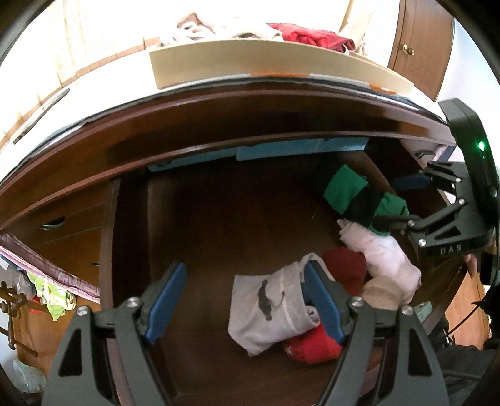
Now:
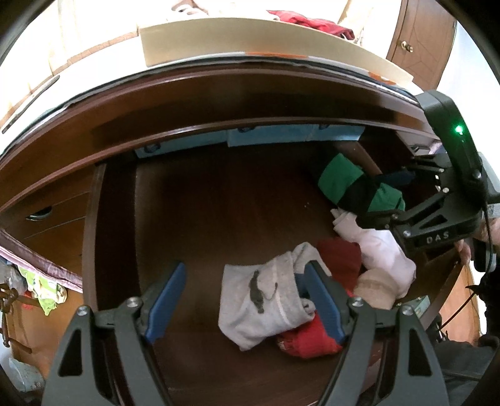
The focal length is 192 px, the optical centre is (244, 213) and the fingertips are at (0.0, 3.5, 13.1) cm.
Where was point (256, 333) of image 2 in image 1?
[263, 339]
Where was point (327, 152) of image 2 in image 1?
[333, 163]
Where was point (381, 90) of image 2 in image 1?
[382, 101]
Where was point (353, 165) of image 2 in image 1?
[358, 175]
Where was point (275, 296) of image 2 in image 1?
[282, 304]
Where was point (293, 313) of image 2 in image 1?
[299, 319]
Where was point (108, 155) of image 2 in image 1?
[122, 171]
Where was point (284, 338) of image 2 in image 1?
[291, 344]
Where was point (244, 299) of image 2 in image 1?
[253, 308]
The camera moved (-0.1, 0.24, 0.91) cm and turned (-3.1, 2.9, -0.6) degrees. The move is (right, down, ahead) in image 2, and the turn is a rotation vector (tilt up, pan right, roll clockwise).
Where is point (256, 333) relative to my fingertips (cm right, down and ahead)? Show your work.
In image 1: (263, 339)
Lens distortion: too large to triangulate
Depth by eye ~ 12.3 cm
Right of the camera ~ 0.9 cm
Down from the camera ~ 9.0 cm
Offset = (right, down, depth) - fingertips = (0.9, 9.0, 12.3) - (0.0, 3.5, 13.1) = (0.9, 5.5, -0.8) cm
Would the fingertips close on that exact spot? no
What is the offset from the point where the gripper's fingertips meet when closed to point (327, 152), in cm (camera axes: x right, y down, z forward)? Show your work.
In image 1: (333, 163)
Lens distortion: too large to triangulate
Depth by eye ~ 21.9 cm
Right of the camera ~ 10.6 cm
Down from the camera ~ -7.8 cm
Offset = (right, down, depth) - fingertips = (10.6, -7.8, 21.9) - (0.0, 3.5, 13.1) = (10.6, -11.3, 8.8) cm
Would the fingertips close on that exact spot? no
